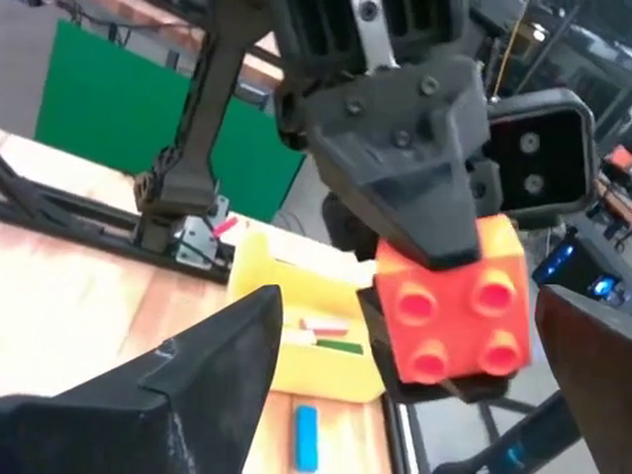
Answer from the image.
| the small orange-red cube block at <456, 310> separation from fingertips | 2cm |
